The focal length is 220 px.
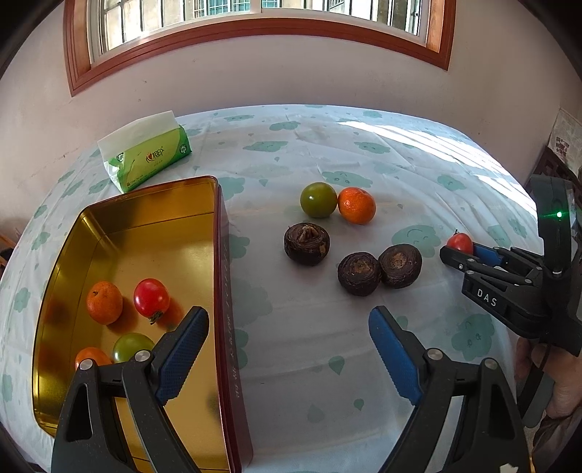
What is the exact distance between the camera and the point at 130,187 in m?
0.26

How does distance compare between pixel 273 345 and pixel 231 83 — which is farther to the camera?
pixel 231 83

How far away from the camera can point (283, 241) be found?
210mm

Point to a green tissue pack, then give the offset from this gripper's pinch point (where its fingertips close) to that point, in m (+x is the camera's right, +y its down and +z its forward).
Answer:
(146, 153), offset (-0.207, -0.171, 0.125)

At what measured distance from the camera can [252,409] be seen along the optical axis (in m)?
0.12

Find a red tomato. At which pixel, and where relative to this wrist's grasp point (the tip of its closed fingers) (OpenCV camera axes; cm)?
[151,298], offset (-10.2, 0.3, 1.0)

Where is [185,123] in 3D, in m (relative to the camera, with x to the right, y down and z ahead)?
(-0.245, -0.291, 0.429)

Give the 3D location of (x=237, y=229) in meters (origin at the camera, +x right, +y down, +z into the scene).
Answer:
(-0.051, -0.018, 0.219)

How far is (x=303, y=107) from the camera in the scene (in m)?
0.49

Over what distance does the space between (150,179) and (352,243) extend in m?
0.30

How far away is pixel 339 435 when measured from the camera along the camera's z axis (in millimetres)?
106

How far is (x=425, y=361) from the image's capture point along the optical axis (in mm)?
63

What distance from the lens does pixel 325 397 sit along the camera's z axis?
125 millimetres

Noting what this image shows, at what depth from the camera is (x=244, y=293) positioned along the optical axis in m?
0.17

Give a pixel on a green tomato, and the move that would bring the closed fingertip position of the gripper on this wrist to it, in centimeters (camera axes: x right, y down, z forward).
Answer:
[132, 346], offset (-10.2, 2.9, -2.2)

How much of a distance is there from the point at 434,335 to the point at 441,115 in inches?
41.36

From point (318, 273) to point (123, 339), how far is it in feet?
0.53

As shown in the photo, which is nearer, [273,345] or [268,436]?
[268,436]

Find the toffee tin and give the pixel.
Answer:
[223,277]

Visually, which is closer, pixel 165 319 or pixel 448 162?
pixel 165 319

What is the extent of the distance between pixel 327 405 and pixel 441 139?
0.64 m
